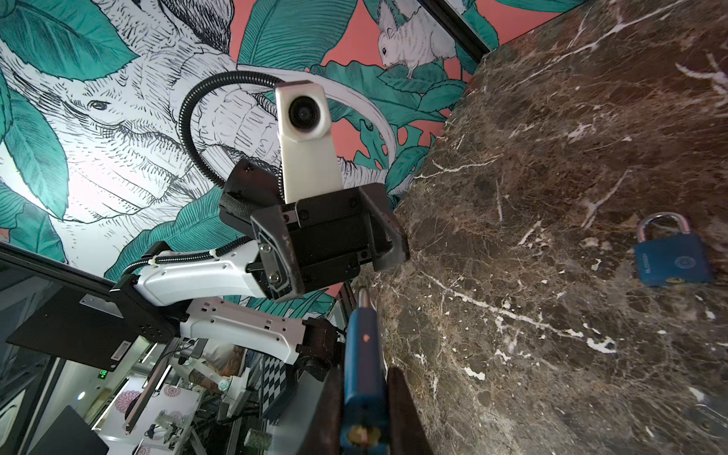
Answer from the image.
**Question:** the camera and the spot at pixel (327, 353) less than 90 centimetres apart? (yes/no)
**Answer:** Yes

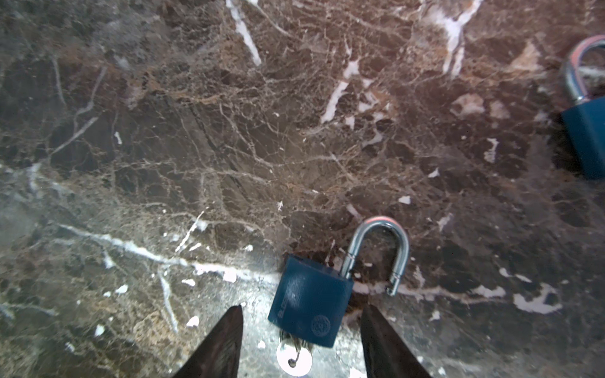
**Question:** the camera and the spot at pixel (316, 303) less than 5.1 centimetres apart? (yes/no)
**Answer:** No

